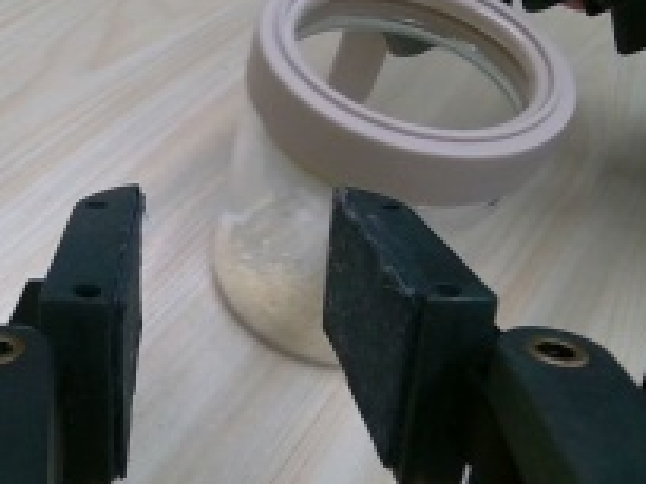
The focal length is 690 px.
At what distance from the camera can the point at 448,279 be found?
8.6 centimetres

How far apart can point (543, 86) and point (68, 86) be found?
0.620 feet

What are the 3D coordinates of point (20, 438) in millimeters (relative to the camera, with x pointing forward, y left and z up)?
(57, 27, -17)

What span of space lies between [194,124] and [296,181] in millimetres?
122

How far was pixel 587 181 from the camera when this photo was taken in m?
0.315

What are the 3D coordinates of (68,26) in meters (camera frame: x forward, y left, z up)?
(0.304, 0.119, 0.101)

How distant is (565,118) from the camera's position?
17.1 cm

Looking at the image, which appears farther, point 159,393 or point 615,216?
point 615,216

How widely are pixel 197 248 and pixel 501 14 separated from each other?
0.119 metres

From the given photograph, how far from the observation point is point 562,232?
0.290 m

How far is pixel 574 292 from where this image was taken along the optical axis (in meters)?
0.269

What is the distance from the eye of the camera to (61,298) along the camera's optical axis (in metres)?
0.074

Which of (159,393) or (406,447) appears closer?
(406,447)

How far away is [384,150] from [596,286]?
153 millimetres

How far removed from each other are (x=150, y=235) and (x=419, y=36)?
10.9 cm

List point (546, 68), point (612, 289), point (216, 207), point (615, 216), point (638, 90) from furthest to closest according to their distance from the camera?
point (638, 90)
point (615, 216)
point (612, 289)
point (216, 207)
point (546, 68)

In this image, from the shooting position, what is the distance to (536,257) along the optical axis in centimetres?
27.7

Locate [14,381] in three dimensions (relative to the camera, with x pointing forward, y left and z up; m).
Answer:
(0.064, 0.031, -0.014)

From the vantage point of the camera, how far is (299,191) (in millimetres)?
175

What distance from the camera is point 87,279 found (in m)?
0.078

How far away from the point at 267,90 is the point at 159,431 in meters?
0.101

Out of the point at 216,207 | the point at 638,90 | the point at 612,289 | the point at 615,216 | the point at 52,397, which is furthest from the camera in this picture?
the point at 638,90

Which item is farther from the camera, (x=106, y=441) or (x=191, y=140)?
(x=191, y=140)
